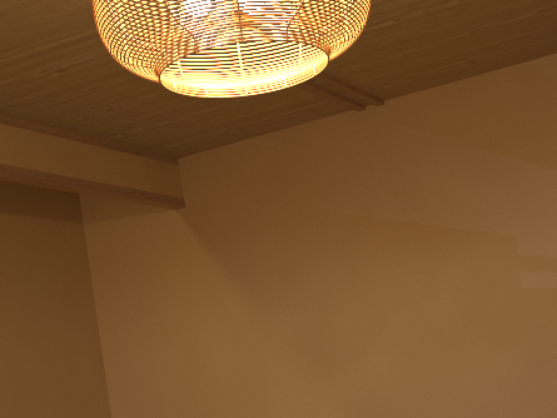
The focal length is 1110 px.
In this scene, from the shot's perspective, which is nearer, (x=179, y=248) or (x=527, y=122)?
(x=527, y=122)

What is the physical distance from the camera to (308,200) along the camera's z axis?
7.05 m

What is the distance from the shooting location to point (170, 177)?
7434 millimetres

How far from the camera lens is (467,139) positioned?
657 centimetres

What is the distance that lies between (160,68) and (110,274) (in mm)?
4674

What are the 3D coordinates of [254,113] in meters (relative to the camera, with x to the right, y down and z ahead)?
(-0.13, -0.56, 6.75)

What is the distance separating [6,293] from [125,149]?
1150 millimetres

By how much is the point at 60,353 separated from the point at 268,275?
1453 millimetres

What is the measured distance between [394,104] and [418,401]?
181cm

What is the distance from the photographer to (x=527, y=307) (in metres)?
6.28

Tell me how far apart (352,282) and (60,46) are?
2.41 m

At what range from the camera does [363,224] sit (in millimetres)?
6846

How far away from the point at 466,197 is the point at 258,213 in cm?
141

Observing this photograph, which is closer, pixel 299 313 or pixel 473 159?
pixel 473 159

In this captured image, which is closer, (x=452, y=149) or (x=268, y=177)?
(x=452, y=149)

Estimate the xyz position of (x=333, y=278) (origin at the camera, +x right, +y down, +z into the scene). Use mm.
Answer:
(340, 430, 6912)

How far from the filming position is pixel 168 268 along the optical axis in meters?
7.52

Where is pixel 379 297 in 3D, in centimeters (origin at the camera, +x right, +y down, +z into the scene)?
(61, 53, 674)

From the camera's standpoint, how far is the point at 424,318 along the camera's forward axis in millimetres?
6587

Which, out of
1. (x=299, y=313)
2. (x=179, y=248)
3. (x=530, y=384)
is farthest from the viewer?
(x=179, y=248)

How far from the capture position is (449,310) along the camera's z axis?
6.51 metres

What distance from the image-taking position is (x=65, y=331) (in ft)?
24.4

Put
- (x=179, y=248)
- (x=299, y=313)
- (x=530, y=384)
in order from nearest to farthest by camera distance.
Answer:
(x=530, y=384) < (x=299, y=313) < (x=179, y=248)
